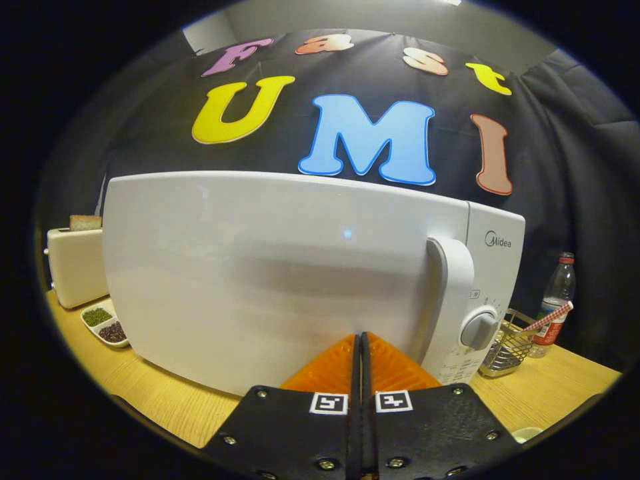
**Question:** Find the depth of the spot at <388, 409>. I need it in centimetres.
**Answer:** About 5.0 centimetres

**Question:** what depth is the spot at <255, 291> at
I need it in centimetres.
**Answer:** About 13.1 centimetres

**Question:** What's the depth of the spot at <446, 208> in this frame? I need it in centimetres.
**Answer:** About 12.4 centimetres

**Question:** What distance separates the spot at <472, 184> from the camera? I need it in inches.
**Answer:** About 17.8 inches

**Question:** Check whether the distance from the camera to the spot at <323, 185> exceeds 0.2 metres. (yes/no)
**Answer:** No

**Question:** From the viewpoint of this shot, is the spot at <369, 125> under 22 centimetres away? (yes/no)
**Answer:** No

